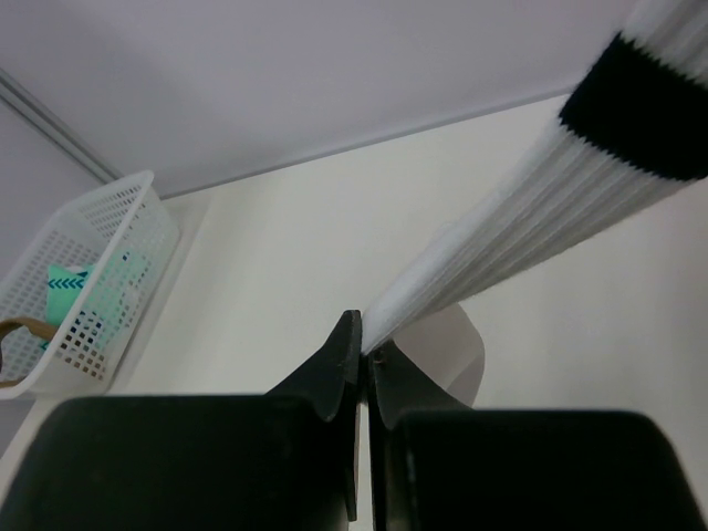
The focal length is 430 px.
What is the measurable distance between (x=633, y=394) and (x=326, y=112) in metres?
0.51

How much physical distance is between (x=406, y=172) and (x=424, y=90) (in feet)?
0.39

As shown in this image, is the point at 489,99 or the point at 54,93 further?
the point at 54,93

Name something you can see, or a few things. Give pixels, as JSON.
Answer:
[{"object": "white sock", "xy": [520, 232]}]

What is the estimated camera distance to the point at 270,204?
0.64m

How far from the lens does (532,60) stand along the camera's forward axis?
50.7cm

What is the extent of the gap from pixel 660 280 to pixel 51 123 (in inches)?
35.15

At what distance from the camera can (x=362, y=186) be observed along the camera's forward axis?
1.858 feet

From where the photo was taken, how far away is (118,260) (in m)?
0.57

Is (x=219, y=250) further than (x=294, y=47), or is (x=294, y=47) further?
(x=219, y=250)

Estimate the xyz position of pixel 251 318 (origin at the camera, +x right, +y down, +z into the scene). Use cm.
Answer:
(-12.8, 6.1, 51.3)

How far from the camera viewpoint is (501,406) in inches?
12.93

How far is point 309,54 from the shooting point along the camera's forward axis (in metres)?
0.55

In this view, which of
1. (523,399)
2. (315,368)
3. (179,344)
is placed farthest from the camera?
(179,344)

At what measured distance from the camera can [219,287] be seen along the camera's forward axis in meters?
0.58

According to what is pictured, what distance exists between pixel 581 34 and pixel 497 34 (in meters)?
0.09

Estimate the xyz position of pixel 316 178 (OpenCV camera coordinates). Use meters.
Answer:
(-0.062, -0.127, 0.625)

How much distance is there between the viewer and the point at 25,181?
2.312 feet
